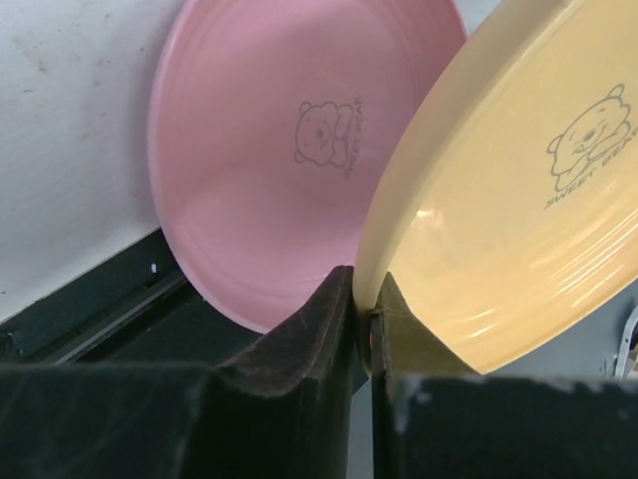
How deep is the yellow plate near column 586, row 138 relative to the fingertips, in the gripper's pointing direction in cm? 4.4
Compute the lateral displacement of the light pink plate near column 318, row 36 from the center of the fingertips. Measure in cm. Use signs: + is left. 2.7
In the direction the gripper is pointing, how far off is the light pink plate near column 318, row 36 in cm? 13.4
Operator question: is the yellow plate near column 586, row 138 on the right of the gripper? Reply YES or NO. YES.
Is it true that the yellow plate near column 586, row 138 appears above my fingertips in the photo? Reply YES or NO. YES.
